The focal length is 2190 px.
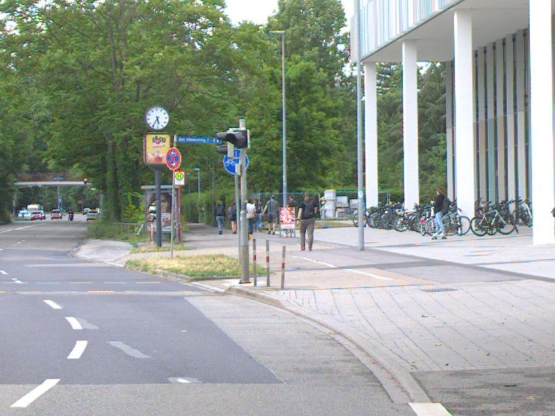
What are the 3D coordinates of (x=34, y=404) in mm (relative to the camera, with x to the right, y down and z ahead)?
(-1824, 1468, 16453)

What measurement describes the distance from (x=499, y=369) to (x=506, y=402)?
2872 millimetres

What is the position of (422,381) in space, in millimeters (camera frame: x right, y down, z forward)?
(1244, 1477, 18792)

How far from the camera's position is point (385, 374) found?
65.8 feet

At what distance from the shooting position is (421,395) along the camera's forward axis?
17741mm

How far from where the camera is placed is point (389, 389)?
59.9ft

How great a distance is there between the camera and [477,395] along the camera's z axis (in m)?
17.4

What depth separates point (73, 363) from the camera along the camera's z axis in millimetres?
21231

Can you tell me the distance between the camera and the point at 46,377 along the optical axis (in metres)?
19.5

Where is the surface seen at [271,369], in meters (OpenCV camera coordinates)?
(-0.05, 1.51, 20.56)

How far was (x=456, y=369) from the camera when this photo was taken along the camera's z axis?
20069mm

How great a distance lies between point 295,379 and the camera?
755 inches

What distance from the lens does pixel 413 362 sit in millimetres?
21076
